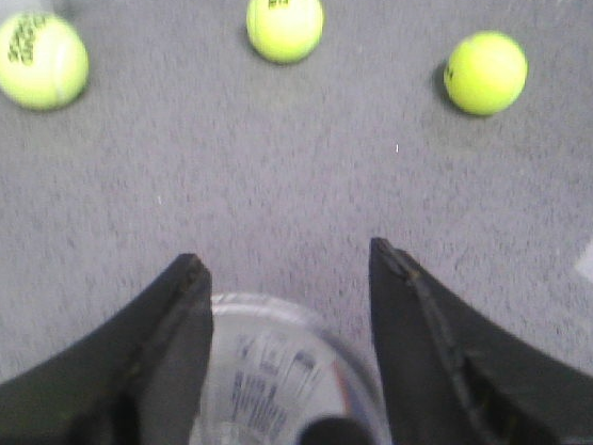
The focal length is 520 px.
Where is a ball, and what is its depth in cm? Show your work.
Location: (37, 56)
Opposite edges: (38, 13), (38, 109)
Size in the image = 109 - 13 = 96 px
Real size ≈ 7.1 cm
Distance from the camera = focal length · real size / size in the image = 520 · 7.1 / 96 = 38.5 cm
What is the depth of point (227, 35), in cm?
49.7
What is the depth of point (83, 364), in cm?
7.5
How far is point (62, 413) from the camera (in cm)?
6.3
